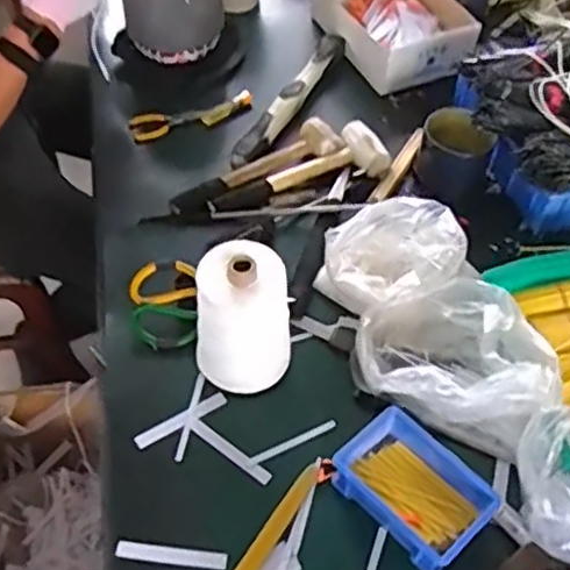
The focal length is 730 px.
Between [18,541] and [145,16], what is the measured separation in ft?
2.814

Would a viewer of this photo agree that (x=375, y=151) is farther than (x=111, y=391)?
Yes

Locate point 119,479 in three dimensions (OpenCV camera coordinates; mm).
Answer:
(-178, 209, 767)

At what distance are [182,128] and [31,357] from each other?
2.245ft

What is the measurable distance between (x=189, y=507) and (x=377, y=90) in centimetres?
72.3

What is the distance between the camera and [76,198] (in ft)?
4.534

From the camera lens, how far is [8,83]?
3.353ft

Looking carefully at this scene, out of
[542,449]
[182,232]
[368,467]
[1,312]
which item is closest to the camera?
[542,449]

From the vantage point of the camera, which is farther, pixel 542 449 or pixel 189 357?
pixel 189 357

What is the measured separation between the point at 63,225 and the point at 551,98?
88.0 centimetres

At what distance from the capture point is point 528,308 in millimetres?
877

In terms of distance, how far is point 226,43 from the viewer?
1.229 meters

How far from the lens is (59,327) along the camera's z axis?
1.503 metres

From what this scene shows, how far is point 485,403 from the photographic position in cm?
72.4

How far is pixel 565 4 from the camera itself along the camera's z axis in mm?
1221

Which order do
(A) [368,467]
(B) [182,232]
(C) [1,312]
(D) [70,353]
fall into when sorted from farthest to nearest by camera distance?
(C) [1,312] → (D) [70,353] → (B) [182,232] → (A) [368,467]

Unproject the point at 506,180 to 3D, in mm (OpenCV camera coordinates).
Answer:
(309, -144, 1051)

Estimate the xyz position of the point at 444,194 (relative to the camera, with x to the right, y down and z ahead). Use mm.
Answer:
(221, -124, 1039)

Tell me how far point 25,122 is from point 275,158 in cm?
49.8

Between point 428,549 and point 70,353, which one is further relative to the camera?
point 70,353

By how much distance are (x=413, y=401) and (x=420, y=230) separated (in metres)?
0.215

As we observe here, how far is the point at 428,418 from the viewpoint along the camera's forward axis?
2.672ft

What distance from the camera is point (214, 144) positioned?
1119mm
